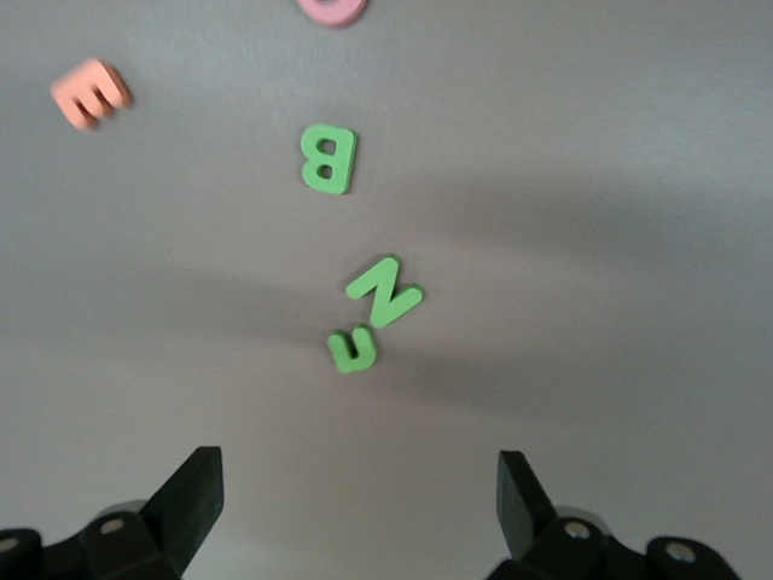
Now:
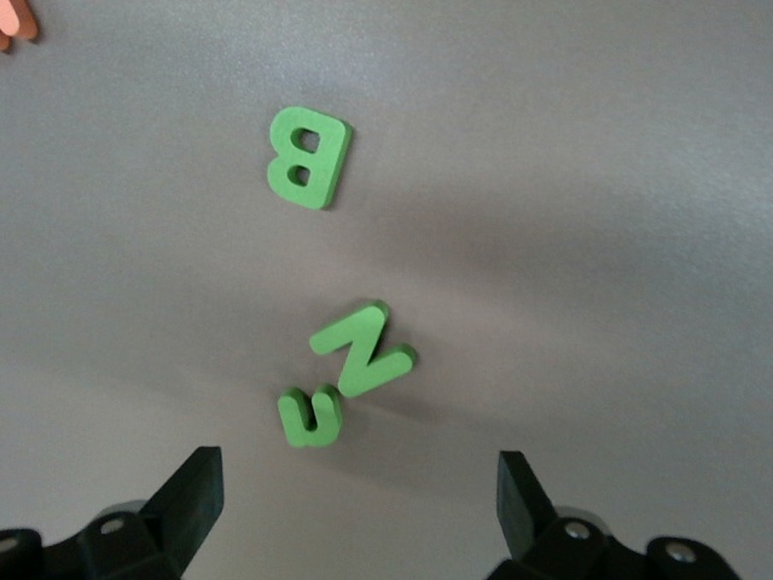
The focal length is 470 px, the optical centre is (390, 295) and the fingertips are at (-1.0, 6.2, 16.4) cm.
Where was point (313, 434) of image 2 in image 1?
[356, 361]
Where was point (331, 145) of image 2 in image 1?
[344, 147]
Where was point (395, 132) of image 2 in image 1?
[387, 132]
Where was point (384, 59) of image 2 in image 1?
[374, 83]
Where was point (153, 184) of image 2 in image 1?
[219, 193]
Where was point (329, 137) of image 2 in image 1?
[342, 142]
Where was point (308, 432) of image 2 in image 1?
[352, 360]
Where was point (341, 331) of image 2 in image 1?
[367, 279]
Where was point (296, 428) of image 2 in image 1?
[343, 358]
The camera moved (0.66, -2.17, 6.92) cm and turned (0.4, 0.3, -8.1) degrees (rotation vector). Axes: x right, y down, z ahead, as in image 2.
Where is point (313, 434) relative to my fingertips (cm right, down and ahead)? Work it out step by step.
Same point in image 1: (356, 361)
Lens distortion: small
Without the rotation = (356, 361) rotated by (-0.4, -0.3, 8.1) degrees = (344, 359)
Parallax in y = 359 - 434 = -75 px
Pixels from centre = 359 - 295 = 64 px
Depth = (focal length * move down - pixels from centre * move ahead) / parallax = (470 * (-2.17) - 64 * 6.92) / (-75) = (-1019.9 - 442.88) / (-75) = -1462.78 / (-75) = 19.5 cm
Right of the camera = (x - centre x) * depth / focal length = (313 - 390) * 19.5 / 470 = -3.2 cm
Down from the camera = (y - centre y) * depth / focal length = (434 - 295) * 19.5 / 470 = 5.8 cm
Offset = (right, down, depth) - fingertips = (-3.2, 5.8, 19.5) - (-1.0, 6.2, 16.4) = (-2.2, -0.4, 3.1) cm
Between the fingers? no
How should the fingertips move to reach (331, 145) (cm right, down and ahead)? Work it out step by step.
Same point in image 1: (344, 147)
Lens distortion: small
Without the rotation = (344, 147) rotated by (-0.4, -0.3, 8.1) degrees = (363, 145)
Parallax in x = 363 - 331 = 32 px
Pixels from centre = 363 - 390 = -27 px
Depth = (focal length * move right - pixels from centre * move ahead) / parallax = (470 * 0.66 - (-27) * 6.92) / 32 = (310.2 - (-186.84)) / 32 = 497.04 / 32 = 15.5 cm
Right of the camera = (x - centre x) * depth / focal length = (331 - 390) * 15.5 / 470 = -1.9 cm
Down from the camera = (y - centre y) * depth / focal length = (145 - 295) * 15.5 / 470 = -4.9 cm
Offset = (right, down, depth) - fingertips = (-1.9, -4.9, 15.5) - (-1.0, 6.2, 16.4) = (-0.9, -11.1, -0.9) cm
Between the fingers? no
